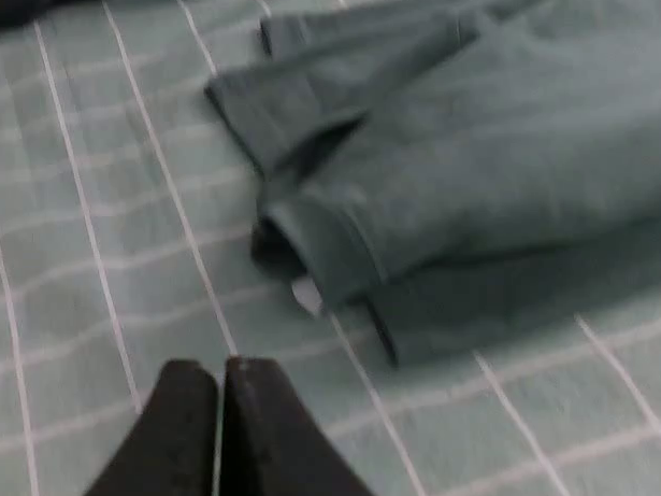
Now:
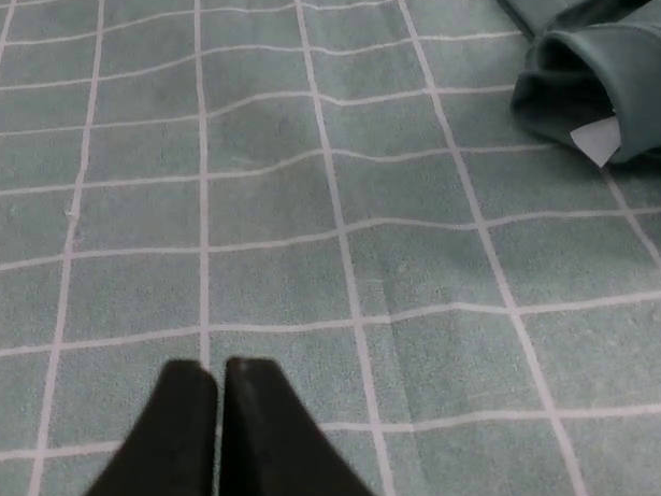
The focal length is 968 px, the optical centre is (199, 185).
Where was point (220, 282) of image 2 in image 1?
[46, 468]
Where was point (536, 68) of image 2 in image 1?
[262, 234]
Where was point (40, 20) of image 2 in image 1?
out of view
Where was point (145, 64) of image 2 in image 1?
out of view
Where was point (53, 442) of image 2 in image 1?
out of view
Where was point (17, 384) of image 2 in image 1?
out of view
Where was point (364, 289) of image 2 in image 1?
hidden
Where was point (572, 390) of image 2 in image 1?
out of view
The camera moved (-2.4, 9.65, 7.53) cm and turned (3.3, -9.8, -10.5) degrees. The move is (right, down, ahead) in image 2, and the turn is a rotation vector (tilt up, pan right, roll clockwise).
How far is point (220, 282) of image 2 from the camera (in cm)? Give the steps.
In image 1: (46, 468)
Lens distortion: small
With the camera's turn undone = (46, 468) rotated by (-3.3, 9.8, 10.5) degrees = (157, 506)
Disparity in y = 506 - 282 = 224 px
Pixels from centre = 506 - 185 = 321 px
Depth = (focal length × move down - pixels from centre × move ahead) / disparity = (968 × 9.65 - 321 × 7.53) / 224 = (9341.2 - 2417.13) / 224 = 6924.07 / 224 = 30.9 cm
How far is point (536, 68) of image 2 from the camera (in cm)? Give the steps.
In image 1: (262, 234)
Lens distortion: small
With the camera's turn undone = (262, 234) rotated by (-3.3, 9.8, 10.5) degrees = (416, 318)
Disparity in y = 318 - 68 = 250 px
Pixels from centre = 318 - 185 = 133 px
Depth = (focal length × move down - pixels from centre × move ahead) / disparity = (968 × 9.65 - 133 × 7.53) / 250 = (9341.2 - 1001.49) / 250 = 8339.71 / 250 = 33.4 cm
